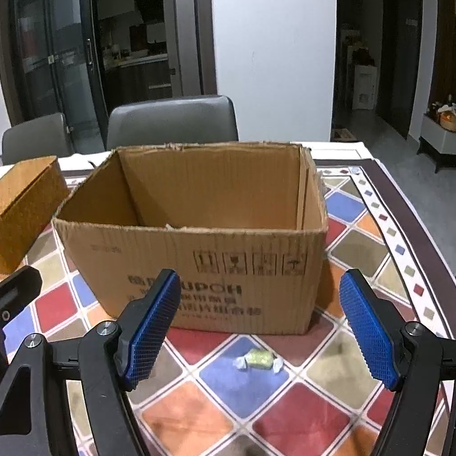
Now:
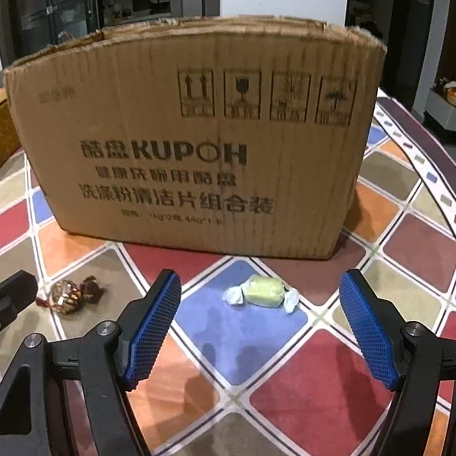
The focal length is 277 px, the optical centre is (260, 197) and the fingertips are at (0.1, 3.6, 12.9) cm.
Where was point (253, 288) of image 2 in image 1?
[252, 358]
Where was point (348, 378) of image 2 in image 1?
[317, 412]
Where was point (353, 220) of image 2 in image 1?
[325, 300]
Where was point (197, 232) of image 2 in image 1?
[213, 322]
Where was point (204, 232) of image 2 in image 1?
[217, 322]
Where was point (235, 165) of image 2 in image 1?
[234, 294]
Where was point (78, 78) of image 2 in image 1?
[120, 244]
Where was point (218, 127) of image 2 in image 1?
[222, 277]
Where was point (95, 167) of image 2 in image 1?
[139, 288]
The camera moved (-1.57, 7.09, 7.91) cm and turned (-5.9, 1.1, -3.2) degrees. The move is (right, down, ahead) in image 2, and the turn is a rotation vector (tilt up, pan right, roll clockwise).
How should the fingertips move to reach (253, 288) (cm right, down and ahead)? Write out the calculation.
Match in image 1: (252, 358)
Lens distortion: too large to triangulate
Depth ≈ 16.6 cm
Right of the camera ≈ -0.4 cm
Down from the camera ≈ 5.7 cm
Offset = (right, down, depth) - fingertips = (-0.4, 5.7, 16.6) - (0.1, 3.6, 12.9) = (-0.5, 2.1, 3.7) cm
Would the fingertips close on that exact spot? no
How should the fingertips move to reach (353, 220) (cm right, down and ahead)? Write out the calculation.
Match in image 1: (325, 300)
Lens distortion: too large to triangulate
Depth ≈ 22.8 cm
Right of the camera ≈ 7.9 cm
Down from the camera ≈ 2.0 cm
Offset = (right, down, depth) - fingertips = (7.9, 2.0, 22.8) - (0.1, 3.6, 12.9) = (7.8, -1.6, 9.9) cm
Would the fingertips close on that exact spot? no
